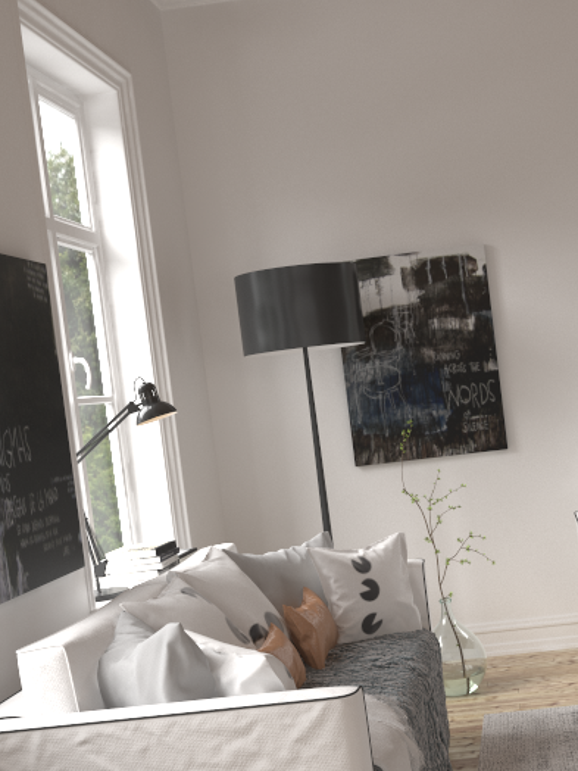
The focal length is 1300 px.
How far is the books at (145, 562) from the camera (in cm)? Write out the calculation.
Edges: (106, 561), (179, 556)
True span ~ 26.4 cm
Span in the image = sqrt((179 - 106)**2 + (561 - 556)**2) = 73 px
Depth = focal length * true span / span in the image = 1300 * 26.4 / 73 = 470.1 cm
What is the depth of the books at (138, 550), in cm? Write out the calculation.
Edges: (107, 557), (178, 547)
True span ~ 26.2 cm
Span in the image = sqrt((178 - 107)**2 + (557 - 547)**2) = 72 px
Depth = focal length * true span / span in the image = 1300 * 26.2 / 72 = 473.1 cm
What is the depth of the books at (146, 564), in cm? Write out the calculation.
Edges: (107, 564), (179, 560)
True span ~ 26.0 cm
Span in the image = sqrt((179 - 107)**2 + (564 - 560)**2) = 72 px
Depth = focal length * true span / span in the image = 1300 * 26.0 / 72 = 469.4 cm
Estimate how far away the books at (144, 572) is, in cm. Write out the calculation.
Edges: (107, 571), (175, 564)
True span ~ 24.9 cm
Span in the image = sqrt((175 - 107)**2 + (571 - 564)**2) = 68 px
Depth = focal length * true span / span in the image = 1300 * 24.9 / 68 = 476.0 cm
